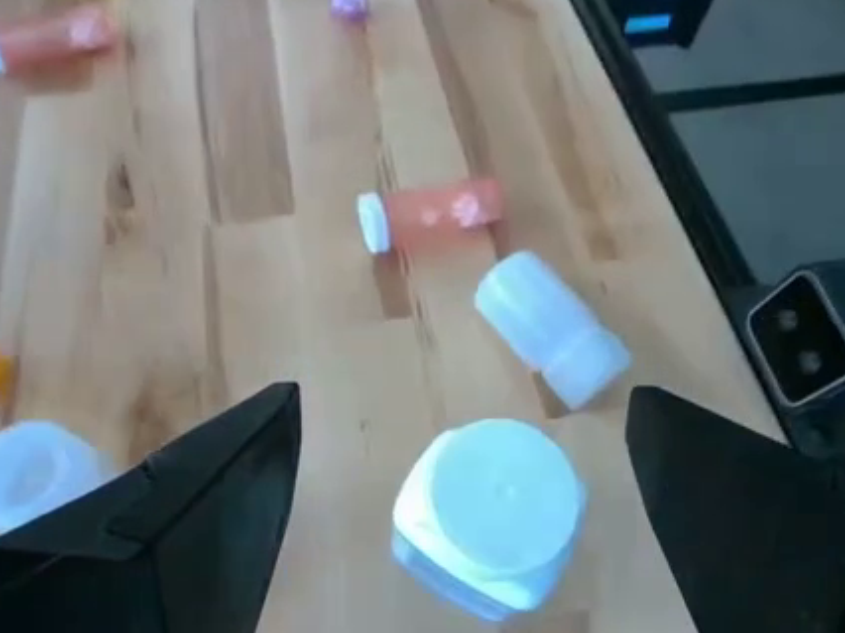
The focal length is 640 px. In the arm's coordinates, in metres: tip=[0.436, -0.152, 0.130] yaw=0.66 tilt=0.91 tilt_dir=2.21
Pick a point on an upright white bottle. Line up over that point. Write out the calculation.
Upright white bottle: at (488, 508)
Where the gripper would land: (453, 507)
Gap right in the picture: about 0.009 m
Gap up in the picture: about 0.000 m
Picture right, in the arm's axes = (cos(yaw), sin(yaw)) = (cos(0.66), sin(0.66)) = (0.790, 0.613)
Picture up, in the arm's axes = (-sin(yaw), cos(yaw)) = (-0.613, 0.790)
Move = gap right * picture right + gap up * picture up = 0.009 * (0.790, 0.613) + 0.000 * (-0.613, 0.790) = (0.007, 0.006) m
New position = tip + move = (0.436, -0.152) + (0.007, 0.006) = (0.443, -0.146) m
Length of the move = sqrt(0.007^2 + 0.006^2) = 0.009 m
Lined up already (within 0.02 m)? 0.009 < 0.02, so yes
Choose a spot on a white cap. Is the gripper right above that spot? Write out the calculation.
White cap: at (30, 477)
Where the gripper would land: (453, 507)
Gap right in the picture: about -0.118 m
Gap up in the picture: about 0.013 m
Picture right, in the arm's axes = (cos(yaw), sin(yaw)) = (cos(0.66), sin(0.66)) = (0.790, 0.613)
Picture up, in the arm's axes = (-sin(yaw), cos(yaw)) = (-0.613, 0.790)
Move = gap right * picture right + gap up * picture up = -0.118 * (0.790, 0.613) + 0.013 * (-0.613, 0.790) = (-0.101, -0.062) m
New position = tip + move = (0.436, -0.152) + (-0.101, -0.062) = (0.335, -0.214) m
Length of the move = sqrt((-0.101)^2 + (-0.062)^2) = 0.119 m
Lined up (within 0.02 m)? 0.119 >= 0.02, so no
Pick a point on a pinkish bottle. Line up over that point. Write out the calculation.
Pinkish bottle: at (435, 219)
Where the gripper would land: (453, 507)
Gap right in the picture: about 0.001 m
Gap up in the picture: about 0.151 m
Picture right, in the arm's axes = (cos(yaw), sin(yaw)) = (cos(0.66), sin(0.66)) = (0.790, 0.613)
Picture up, in the arm's axes = (-sin(yaw), cos(yaw)) = (-0.613, 0.790)
Move = gap right * picture right + gap up * picture up = 0.001 * (0.790, 0.613) + 0.151 * (-0.613, 0.790) = (-0.092, 0.120) m
New position = tip + move = (0.436, -0.152) + (-0.092, 0.120) = (0.344, -0.032) m
Length of the move = sqrt((-0.092)^2 + 0.120^2) = 0.151 m
Lined up already (within 0.02 m)? 0.151 >= 0.02, so no
